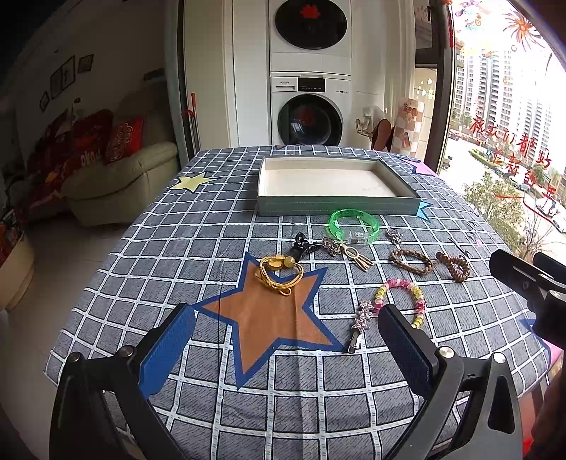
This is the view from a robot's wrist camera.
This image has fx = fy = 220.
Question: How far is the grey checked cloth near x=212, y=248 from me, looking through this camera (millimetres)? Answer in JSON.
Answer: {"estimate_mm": 289}

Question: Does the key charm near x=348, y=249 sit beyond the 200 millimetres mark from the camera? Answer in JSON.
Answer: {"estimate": true}

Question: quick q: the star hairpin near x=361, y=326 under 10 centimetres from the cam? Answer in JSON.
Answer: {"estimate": false}

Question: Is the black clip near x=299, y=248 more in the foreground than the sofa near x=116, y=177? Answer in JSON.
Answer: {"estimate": true}

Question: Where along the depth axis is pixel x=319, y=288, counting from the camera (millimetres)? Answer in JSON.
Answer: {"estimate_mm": 236}

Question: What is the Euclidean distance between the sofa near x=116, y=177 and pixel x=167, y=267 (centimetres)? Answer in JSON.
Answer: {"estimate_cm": 113.2}

